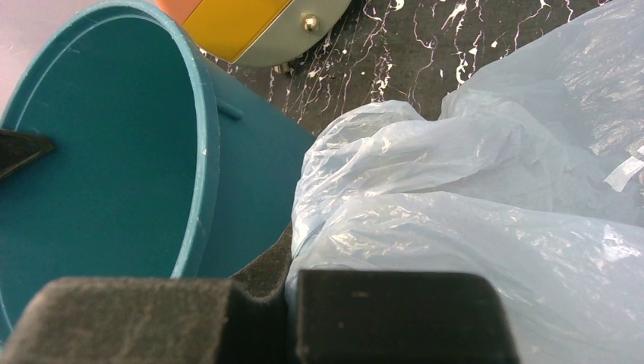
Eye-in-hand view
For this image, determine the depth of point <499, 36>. 355 mm, roughly.
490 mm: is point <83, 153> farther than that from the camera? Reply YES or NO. NO.
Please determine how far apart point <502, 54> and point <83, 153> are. Just about 426 mm.
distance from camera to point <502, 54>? Approximately 349 mm.
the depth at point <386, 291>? Roughly 33 mm from the viewpoint.
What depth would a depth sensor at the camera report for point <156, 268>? Close to 308 mm.
